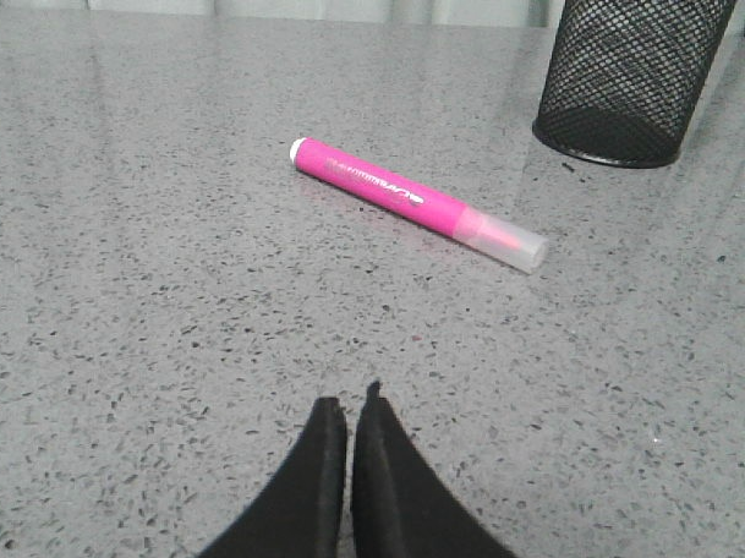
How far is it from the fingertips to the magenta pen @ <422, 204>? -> 6.2 inches
